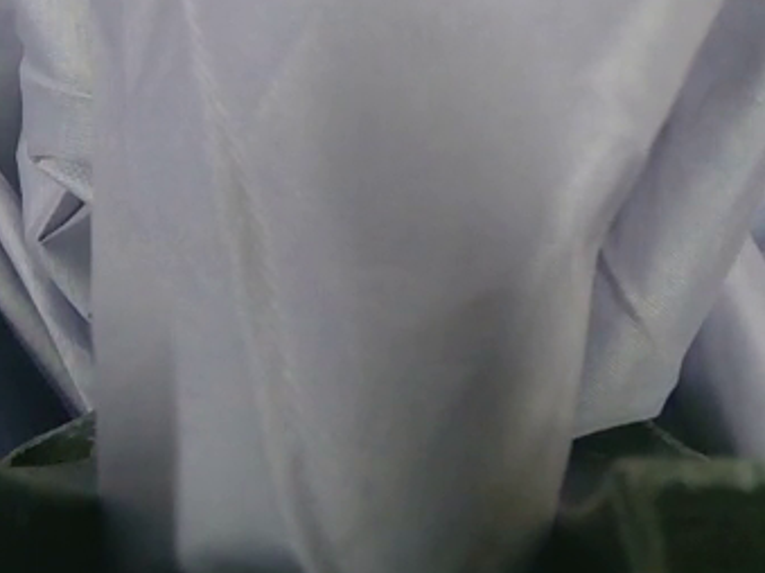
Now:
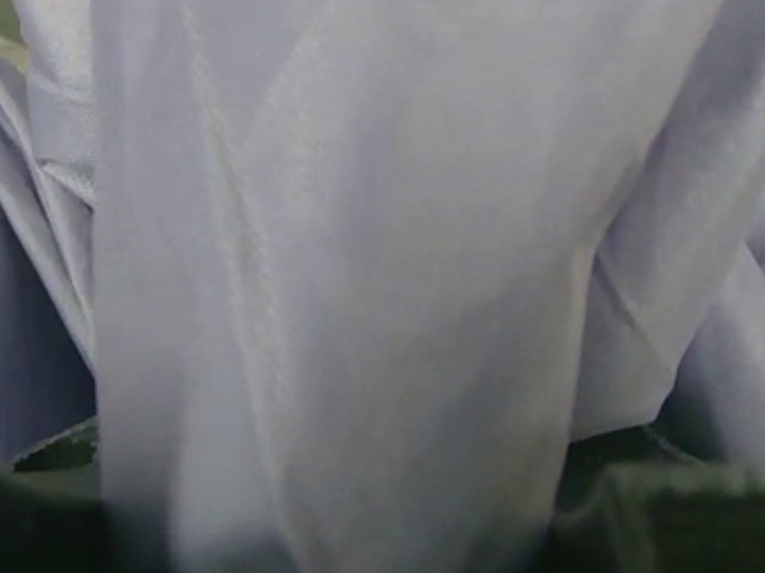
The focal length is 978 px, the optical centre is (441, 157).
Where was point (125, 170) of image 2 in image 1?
moved
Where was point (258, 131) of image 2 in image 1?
moved
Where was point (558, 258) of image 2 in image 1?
moved
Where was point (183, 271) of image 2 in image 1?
moved
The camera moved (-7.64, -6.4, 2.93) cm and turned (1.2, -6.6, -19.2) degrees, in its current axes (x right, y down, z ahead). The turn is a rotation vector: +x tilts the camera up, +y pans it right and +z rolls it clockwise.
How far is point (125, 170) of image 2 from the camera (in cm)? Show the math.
Same point in image 1: it moved, so can't triangulate
Depth by eye: about 6.5 cm
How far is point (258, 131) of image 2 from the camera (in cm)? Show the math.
Same point in image 1: it moved, so can't triangulate
Depth by eye: about 6.0 cm
